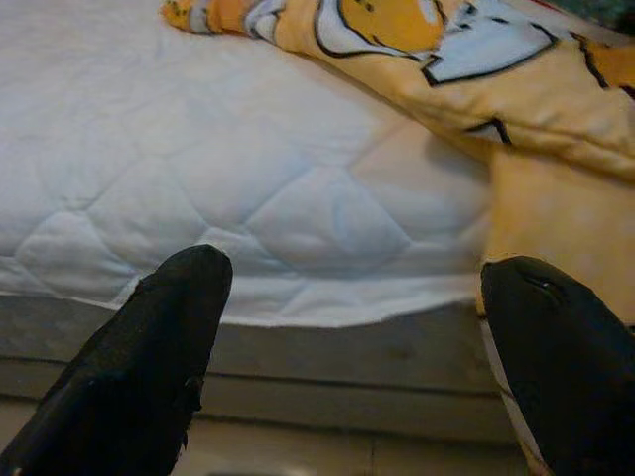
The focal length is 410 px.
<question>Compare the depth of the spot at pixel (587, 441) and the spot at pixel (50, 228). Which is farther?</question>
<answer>the spot at pixel (50, 228)</answer>
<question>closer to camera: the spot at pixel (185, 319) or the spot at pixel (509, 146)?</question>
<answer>the spot at pixel (185, 319)</answer>
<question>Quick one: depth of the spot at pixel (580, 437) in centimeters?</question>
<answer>about 6.4 centimeters</answer>
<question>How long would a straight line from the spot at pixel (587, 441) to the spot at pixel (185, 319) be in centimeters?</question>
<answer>about 7.0 centimeters</answer>
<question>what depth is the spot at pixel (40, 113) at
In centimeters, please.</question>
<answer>about 54.6 centimeters</answer>
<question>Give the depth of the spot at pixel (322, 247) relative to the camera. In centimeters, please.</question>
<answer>about 36.9 centimeters</answer>
